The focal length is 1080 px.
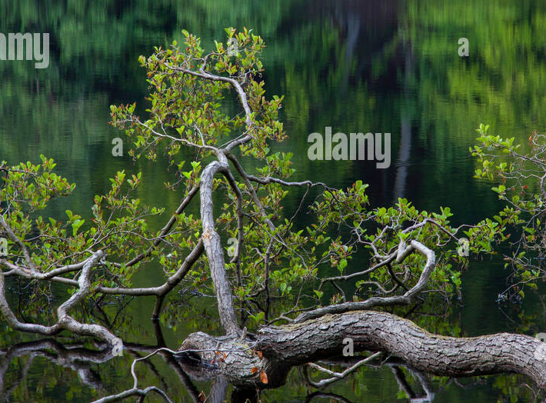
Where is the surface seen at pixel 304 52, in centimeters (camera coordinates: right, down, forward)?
(65, -304, 2215)

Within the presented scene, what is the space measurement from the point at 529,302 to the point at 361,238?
140cm

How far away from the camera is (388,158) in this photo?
513 inches

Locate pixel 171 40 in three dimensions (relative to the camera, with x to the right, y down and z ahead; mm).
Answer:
(-2028, -3243, 21976)

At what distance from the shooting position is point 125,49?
22533 mm

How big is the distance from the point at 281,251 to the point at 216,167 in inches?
46.8

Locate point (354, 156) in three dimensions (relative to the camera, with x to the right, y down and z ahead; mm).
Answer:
(1006, -553, 13283)

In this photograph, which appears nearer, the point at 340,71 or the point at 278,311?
the point at 278,311

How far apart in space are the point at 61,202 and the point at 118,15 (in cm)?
1780

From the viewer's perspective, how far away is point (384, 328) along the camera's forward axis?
603 centimetres

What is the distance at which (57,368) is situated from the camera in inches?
272

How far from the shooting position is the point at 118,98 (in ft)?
58.3

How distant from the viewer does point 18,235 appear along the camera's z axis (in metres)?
7.93

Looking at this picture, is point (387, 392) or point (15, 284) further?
point (15, 284)

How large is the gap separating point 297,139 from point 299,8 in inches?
598

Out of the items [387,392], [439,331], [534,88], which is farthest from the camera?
[534,88]

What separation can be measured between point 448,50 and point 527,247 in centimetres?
1477

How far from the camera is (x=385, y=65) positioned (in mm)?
20704

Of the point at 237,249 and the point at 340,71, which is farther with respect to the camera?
the point at 340,71

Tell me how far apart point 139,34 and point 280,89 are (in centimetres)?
659

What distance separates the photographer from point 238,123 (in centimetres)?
895

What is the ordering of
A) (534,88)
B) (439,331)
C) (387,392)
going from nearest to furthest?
(387,392), (439,331), (534,88)

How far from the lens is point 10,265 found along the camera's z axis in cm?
688
